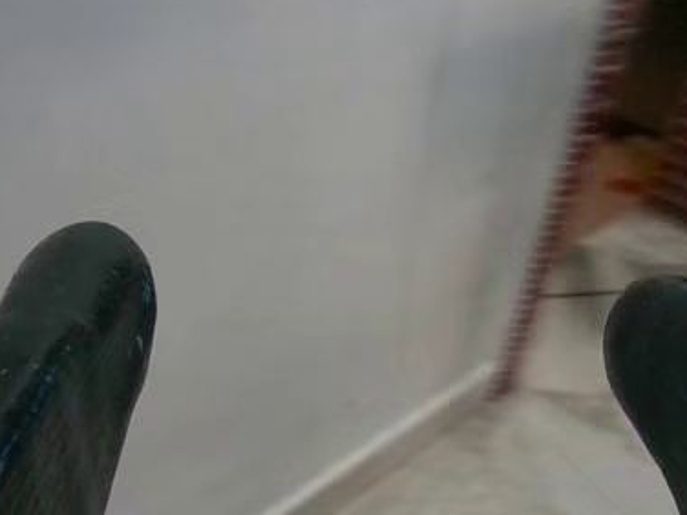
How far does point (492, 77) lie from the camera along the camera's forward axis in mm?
842

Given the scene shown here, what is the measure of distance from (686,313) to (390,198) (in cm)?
72.9

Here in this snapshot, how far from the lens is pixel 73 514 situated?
75 millimetres

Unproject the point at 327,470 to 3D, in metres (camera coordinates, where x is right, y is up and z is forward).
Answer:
(-0.021, -0.282, 0.984)

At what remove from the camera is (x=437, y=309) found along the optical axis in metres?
0.989

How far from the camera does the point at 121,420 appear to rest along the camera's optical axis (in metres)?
0.089

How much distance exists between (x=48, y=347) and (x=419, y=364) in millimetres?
975

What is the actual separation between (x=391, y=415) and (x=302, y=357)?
27.1 cm

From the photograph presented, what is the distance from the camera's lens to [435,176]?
0.850 meters

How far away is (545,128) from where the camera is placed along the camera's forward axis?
0.967 m

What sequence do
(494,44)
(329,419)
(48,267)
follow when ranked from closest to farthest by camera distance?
(48,267)
(494,44)
(329,419)

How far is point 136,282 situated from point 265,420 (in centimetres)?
76.7

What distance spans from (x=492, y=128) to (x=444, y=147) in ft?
0.269

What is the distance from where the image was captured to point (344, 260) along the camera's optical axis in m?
0.805

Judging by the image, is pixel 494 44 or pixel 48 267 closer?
pixel 48 267

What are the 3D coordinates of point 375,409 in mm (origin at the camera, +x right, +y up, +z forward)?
(43, -206, 1002)

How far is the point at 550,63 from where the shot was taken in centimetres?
90.9

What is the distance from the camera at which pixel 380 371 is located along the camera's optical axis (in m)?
0.958

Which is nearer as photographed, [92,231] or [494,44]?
[92,231]

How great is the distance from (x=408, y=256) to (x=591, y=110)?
330 millimetres

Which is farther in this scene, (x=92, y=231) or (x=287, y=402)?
(x=287, y=402)

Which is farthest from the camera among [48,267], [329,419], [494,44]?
[329,419]

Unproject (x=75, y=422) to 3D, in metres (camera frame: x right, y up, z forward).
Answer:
(-0.026, -0.016, 0.073)
